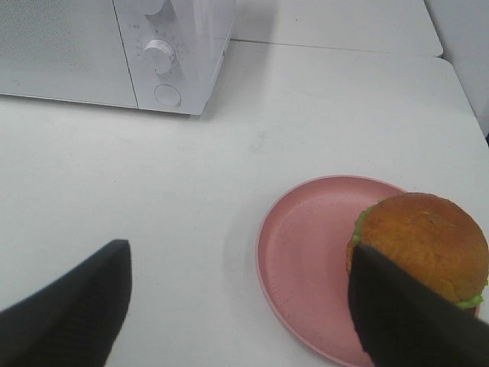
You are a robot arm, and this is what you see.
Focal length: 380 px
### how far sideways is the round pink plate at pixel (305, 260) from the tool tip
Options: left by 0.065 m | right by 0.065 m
right by 0.065 m

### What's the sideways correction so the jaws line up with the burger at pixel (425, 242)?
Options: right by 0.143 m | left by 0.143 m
right by 0.143 m

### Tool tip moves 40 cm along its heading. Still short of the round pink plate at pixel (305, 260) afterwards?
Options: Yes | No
No

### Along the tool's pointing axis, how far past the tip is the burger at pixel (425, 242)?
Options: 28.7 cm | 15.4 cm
15.4 cm

